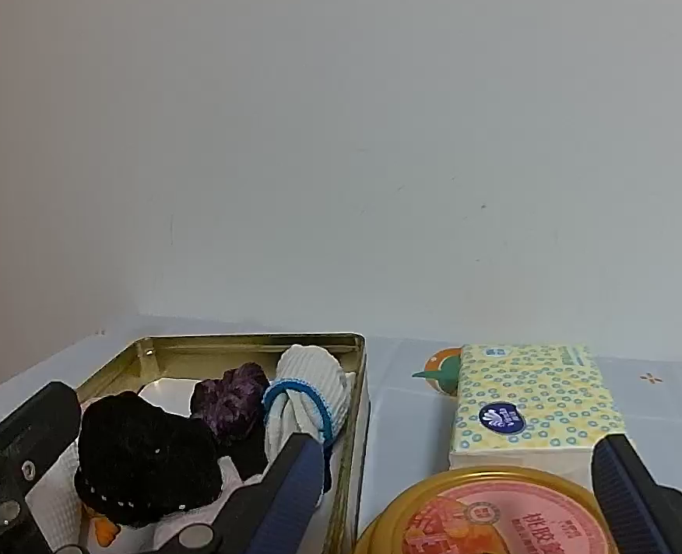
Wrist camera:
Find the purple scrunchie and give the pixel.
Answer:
(x=229, y=399)
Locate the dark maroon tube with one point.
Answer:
I don't see the dark maroon tube anywhere in the frame.
